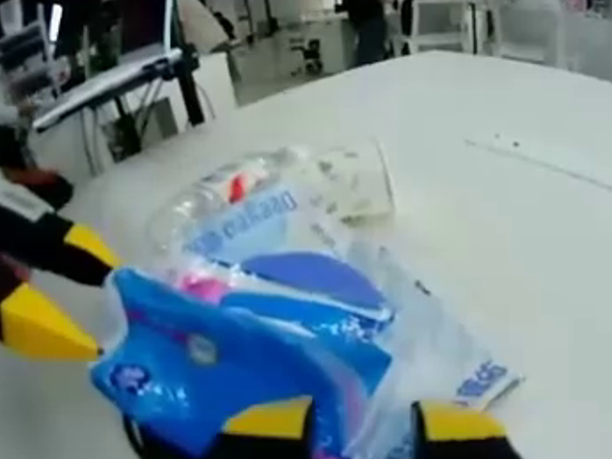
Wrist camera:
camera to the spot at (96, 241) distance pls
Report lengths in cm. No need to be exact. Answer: 19
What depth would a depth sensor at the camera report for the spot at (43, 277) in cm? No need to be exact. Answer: 34
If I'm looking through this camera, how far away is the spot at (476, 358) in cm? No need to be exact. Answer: 17
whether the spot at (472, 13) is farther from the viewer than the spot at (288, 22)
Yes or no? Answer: no
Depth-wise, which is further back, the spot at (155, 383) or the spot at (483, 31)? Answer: spot at (483, 31)
